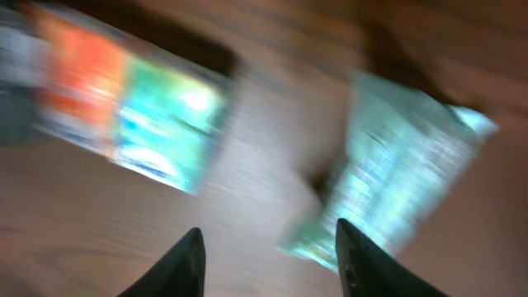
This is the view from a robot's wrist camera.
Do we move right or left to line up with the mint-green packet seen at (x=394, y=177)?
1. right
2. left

1

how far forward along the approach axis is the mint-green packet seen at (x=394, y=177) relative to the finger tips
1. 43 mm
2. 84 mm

1

